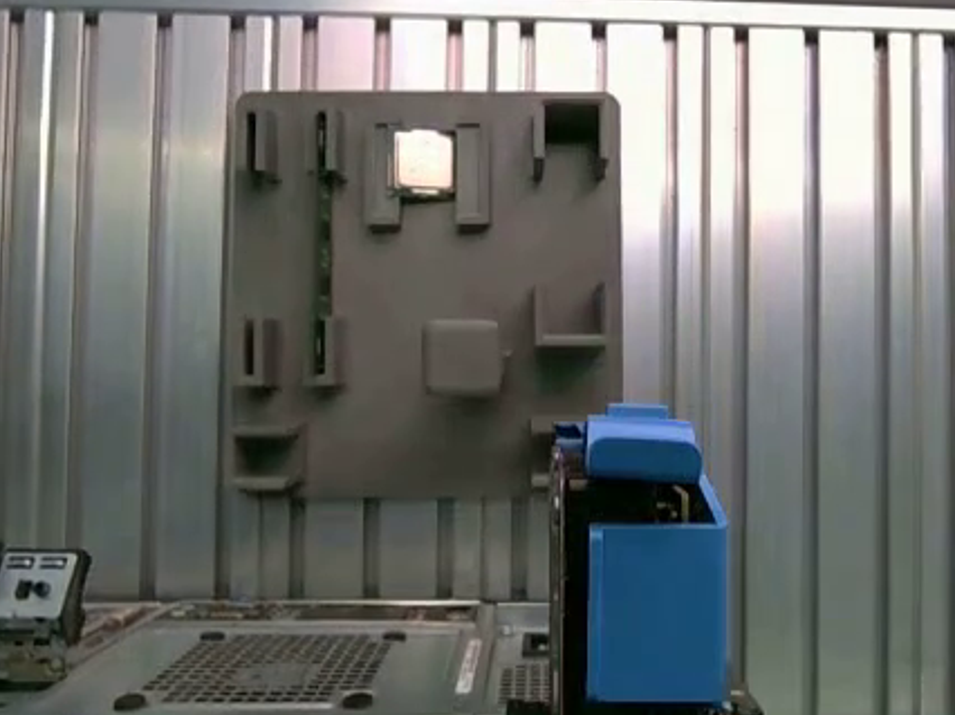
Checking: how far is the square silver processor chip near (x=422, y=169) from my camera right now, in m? roughly 0.466 meters
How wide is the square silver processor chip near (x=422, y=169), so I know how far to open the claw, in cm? roughly 3.2 centimeters
